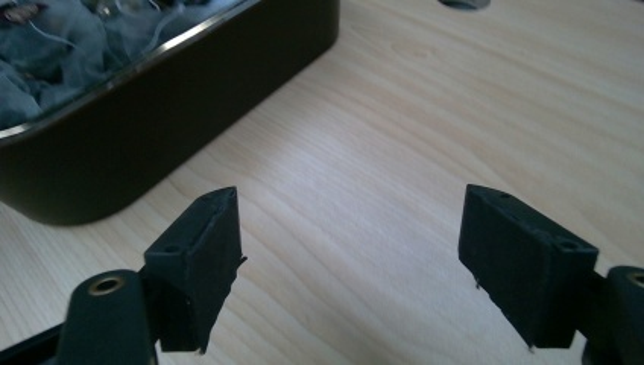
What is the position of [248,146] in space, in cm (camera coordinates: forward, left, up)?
(20.0, 4.4, 2.1)

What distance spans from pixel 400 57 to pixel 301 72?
76mm

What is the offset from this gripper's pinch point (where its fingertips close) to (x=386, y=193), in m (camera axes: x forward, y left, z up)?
(0.069, -0.027, 0.000)

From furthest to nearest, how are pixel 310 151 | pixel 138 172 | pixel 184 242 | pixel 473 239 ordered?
pixel 310 151, pixel 138 172, pixel 473 239, pixel 184 242

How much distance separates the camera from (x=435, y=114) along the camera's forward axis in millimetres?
215

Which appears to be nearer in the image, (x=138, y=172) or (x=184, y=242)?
(x=184, y=242)

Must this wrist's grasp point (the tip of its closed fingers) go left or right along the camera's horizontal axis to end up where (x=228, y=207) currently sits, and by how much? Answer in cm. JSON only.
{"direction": "left", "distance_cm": 3.3}

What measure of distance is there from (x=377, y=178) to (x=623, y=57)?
223mm

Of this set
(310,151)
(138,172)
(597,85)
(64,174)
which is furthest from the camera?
(597,85)

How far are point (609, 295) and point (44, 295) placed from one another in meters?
0.21

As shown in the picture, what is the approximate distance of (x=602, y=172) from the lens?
0.19 m

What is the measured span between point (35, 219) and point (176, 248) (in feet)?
0.47

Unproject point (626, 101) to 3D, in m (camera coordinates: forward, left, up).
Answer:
(0.221, -0.206, 0.055)

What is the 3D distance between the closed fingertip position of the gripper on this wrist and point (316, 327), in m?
0.07

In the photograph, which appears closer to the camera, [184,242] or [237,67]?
[184,242]

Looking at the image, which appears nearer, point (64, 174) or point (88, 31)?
point (64, 174)

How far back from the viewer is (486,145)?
0.20 meters

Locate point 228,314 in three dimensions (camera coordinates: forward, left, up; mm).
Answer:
(148, 42, -59)

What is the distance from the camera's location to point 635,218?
0.17 m

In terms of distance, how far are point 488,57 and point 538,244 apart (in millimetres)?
223

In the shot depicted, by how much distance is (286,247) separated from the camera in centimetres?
16.5

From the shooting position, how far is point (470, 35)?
0.26 meters

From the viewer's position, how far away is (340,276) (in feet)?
0.52

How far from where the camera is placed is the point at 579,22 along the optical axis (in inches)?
10.67

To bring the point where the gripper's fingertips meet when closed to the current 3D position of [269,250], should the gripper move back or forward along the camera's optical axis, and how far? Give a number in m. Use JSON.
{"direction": "forward", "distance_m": 0.052}

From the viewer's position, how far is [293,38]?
0.21 metres

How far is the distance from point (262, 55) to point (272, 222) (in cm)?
9.8
